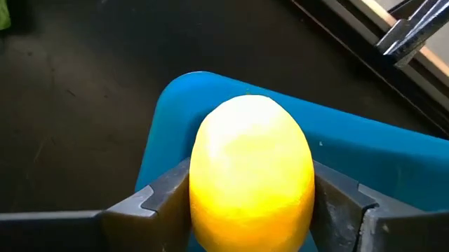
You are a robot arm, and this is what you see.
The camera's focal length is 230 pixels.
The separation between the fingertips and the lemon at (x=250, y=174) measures 3.0 cm.
